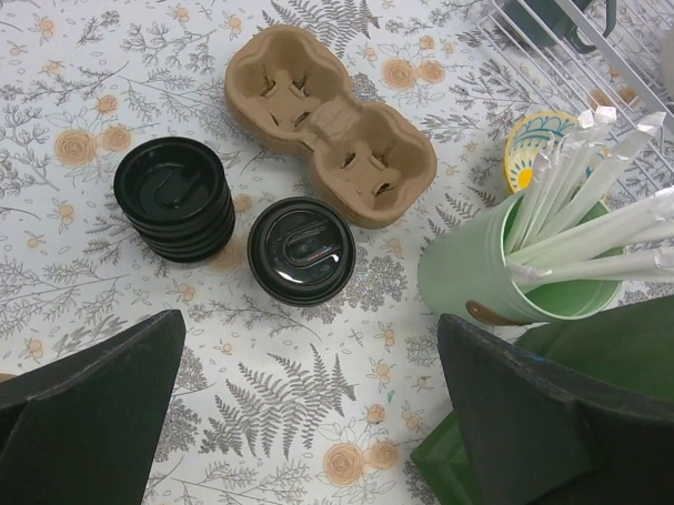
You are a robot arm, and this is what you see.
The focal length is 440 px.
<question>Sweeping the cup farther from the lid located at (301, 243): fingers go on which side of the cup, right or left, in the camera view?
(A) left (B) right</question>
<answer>(A)</answer>
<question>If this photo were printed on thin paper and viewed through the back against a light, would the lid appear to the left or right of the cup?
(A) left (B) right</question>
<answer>(B)</answer>
